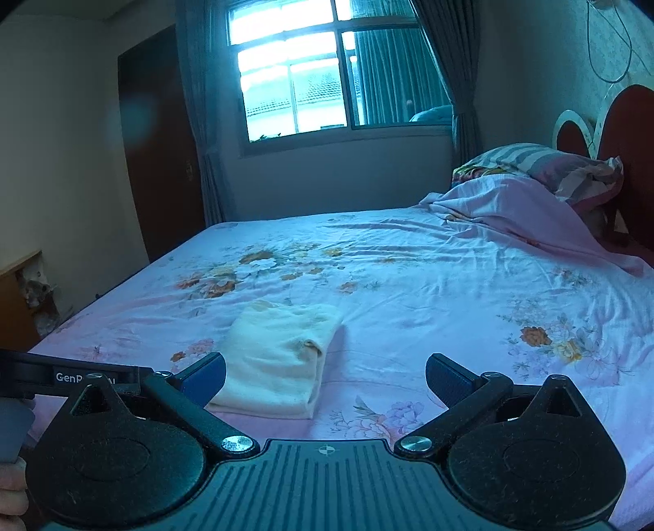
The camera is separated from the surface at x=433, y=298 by 24.2 inches.
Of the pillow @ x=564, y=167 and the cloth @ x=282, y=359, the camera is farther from the pillow.
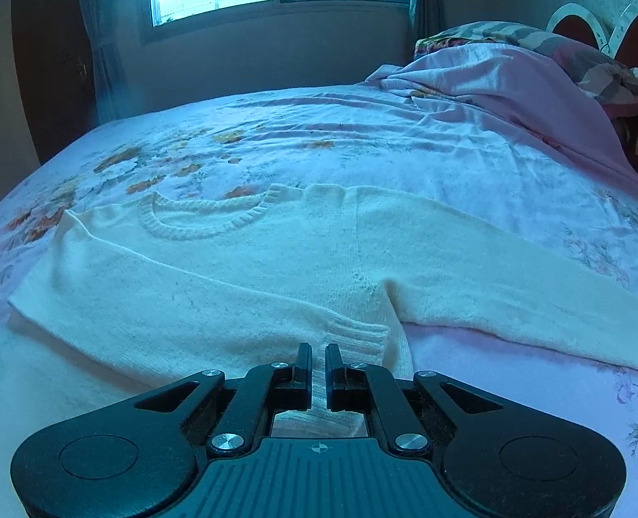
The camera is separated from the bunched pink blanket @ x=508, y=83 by 19.1 inches.
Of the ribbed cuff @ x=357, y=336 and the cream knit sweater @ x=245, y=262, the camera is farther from the cream knit sweater.
